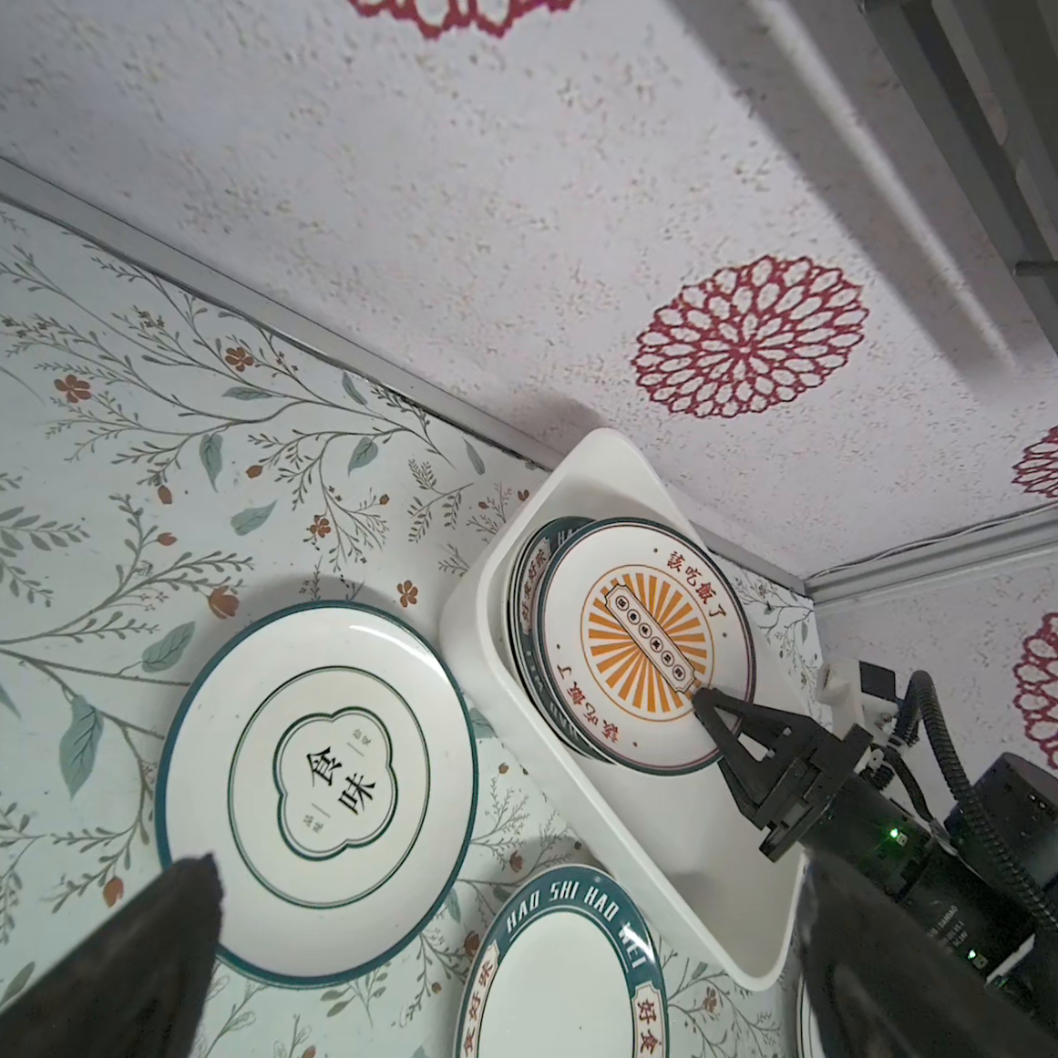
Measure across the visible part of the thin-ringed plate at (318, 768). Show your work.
Actual size ≈ 18.2 cm
Opposite edges: (228, 643), (411, 937)
Apparent size = √((411 - 228)² + (937 - 643)²) = 346 px
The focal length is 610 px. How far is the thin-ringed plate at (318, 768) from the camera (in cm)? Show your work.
Distance = focal length × actual size / apparent size = 610 × 18.2 / 346 = 32.1 cm
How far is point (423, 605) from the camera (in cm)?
41.6
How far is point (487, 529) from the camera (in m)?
0.470
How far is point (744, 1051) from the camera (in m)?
0.483
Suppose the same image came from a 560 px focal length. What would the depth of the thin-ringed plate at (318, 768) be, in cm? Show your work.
Distance = focal length × actual size / apparent size = 560 × 18.2 / 346 = 29.5 cm
